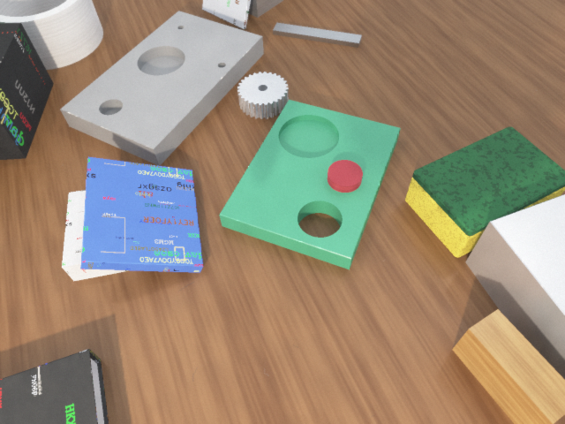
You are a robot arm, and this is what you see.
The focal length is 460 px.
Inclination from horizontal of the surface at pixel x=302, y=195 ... 0 degrees
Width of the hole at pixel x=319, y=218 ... 2.9 cm
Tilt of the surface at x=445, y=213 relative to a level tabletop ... 89 degrees
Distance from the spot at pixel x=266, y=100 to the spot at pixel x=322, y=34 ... 11.8 cm
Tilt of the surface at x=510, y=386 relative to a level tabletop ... 90 degrees
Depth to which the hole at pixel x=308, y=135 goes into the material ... 0.5 cm
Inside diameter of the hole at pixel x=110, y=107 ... 1.9 cm
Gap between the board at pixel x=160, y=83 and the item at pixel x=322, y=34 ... 3.1 cm
